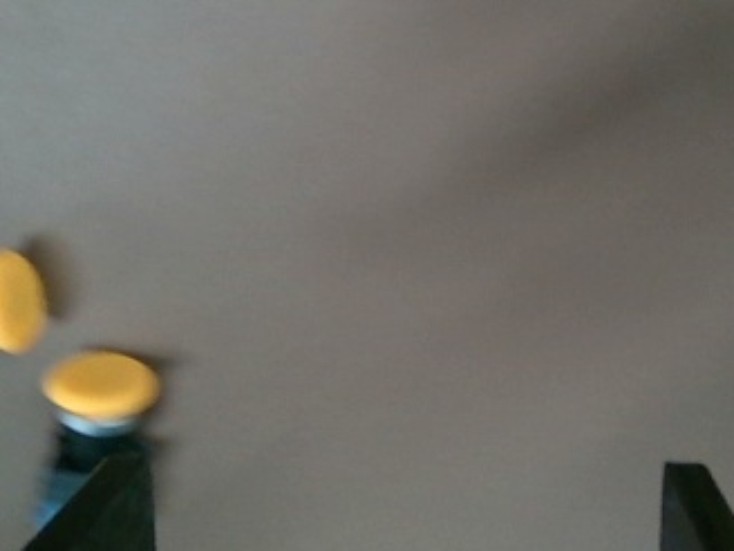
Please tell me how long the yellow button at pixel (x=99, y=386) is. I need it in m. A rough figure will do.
0.04 m.
